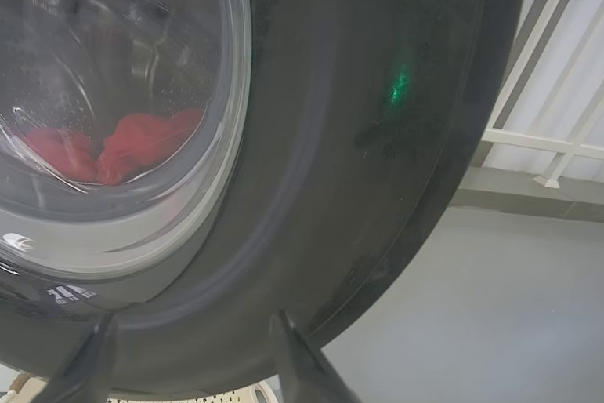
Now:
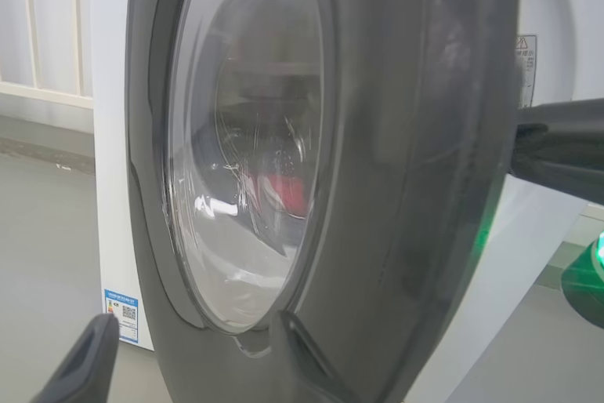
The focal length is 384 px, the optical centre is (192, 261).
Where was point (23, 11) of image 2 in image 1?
out of view
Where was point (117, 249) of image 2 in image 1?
out of view
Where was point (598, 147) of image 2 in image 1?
moved
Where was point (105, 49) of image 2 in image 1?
out of view
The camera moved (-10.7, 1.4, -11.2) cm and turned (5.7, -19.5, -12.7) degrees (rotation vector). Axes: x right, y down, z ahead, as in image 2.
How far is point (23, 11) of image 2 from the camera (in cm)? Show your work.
Same point in image 1: out of view, so can't triangulate
Estimated depth: about 109.6 cm
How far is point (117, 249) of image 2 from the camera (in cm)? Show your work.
Same point in image 1: out of view, so can't triangulate
Estimated depth: about 60.3 cm
